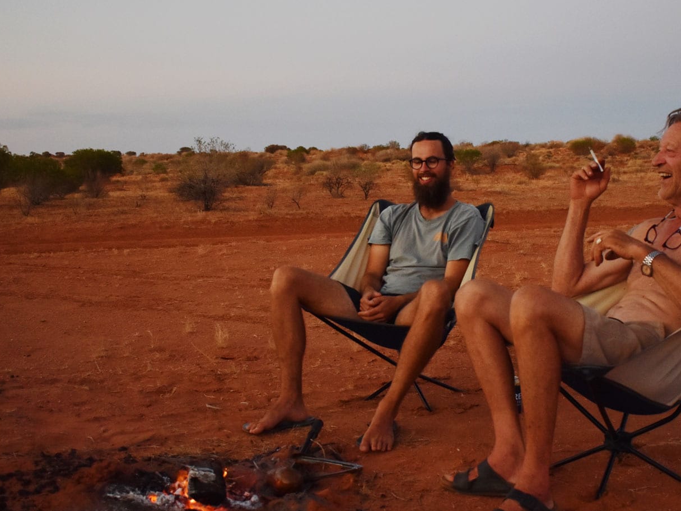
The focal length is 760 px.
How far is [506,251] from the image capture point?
30.9ft

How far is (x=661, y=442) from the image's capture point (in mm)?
3525

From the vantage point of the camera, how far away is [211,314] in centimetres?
664

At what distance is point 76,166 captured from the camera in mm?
22527

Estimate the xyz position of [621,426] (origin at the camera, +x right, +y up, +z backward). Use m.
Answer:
(1.26, -0.76, -3.31)

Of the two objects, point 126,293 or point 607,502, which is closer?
point 607,502

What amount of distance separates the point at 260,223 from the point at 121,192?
922 cm

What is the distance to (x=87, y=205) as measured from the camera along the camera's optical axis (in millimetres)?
17451

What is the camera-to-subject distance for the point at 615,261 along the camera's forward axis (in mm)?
3272

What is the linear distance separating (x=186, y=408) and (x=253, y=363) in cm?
96

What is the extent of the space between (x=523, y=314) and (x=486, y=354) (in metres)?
0.35

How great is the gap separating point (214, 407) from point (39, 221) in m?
11.3

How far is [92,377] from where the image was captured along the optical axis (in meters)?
4.86

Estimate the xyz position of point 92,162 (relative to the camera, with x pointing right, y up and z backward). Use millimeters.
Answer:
(-7558, 2843, -23901)

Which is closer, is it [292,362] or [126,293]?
[292,362]

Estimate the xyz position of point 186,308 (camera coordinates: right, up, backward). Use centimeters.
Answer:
(-136, -47, -689)

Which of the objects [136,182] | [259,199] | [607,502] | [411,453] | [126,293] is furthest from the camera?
[136,182]

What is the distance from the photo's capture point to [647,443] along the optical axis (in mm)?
3535

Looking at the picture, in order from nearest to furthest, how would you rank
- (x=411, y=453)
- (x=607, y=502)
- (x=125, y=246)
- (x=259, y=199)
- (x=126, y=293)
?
(x=607, y=502) → (x=411, y=453) → (x=126, y=293) → (x=125, y=246) → (x=259, y=199)

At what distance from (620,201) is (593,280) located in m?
13.7

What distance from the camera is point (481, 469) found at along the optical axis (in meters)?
3.04

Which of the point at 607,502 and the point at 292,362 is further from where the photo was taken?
the point at 292,362

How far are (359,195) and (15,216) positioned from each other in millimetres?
7612
